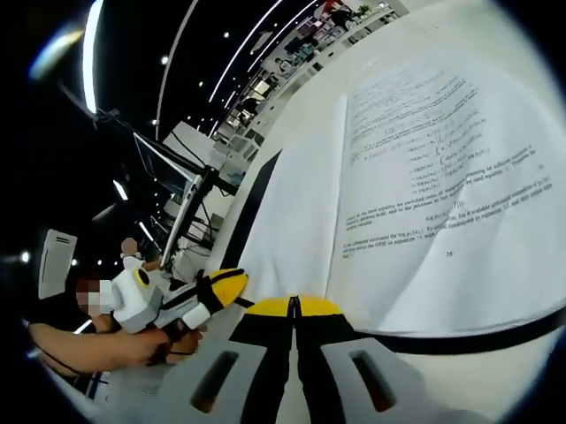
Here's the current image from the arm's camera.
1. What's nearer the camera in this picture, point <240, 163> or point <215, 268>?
Point <215, 268>
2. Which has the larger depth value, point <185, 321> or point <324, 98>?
Point <324, 98>
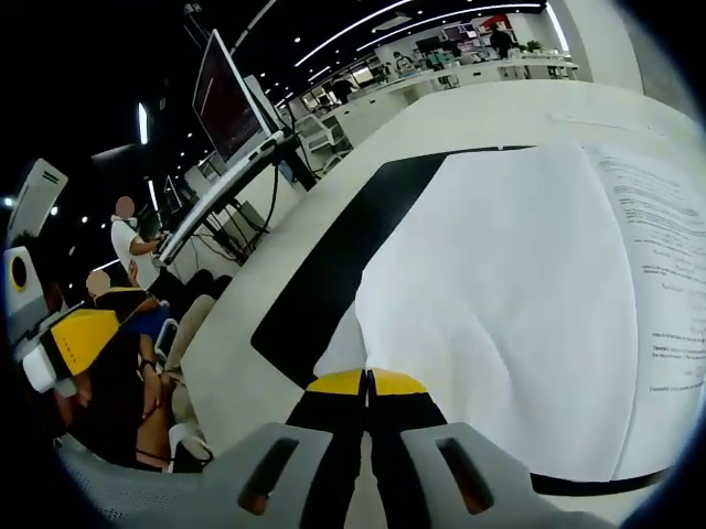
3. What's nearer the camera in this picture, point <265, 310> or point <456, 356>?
Point <456, 356>
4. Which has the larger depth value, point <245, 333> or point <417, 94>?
Point <417, 94>
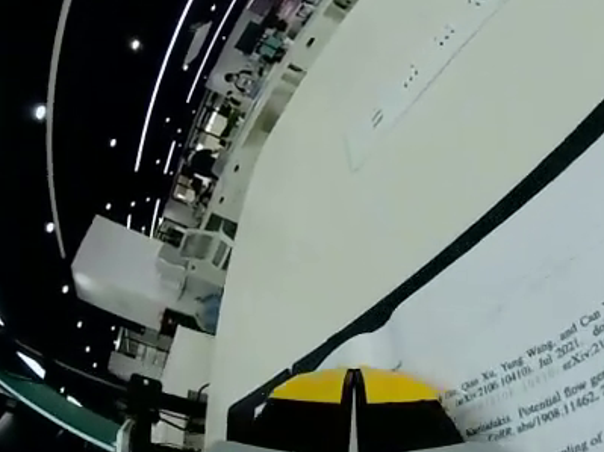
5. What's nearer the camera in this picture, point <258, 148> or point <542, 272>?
Point <542, 272>
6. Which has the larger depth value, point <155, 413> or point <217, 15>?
Point <217, 15>
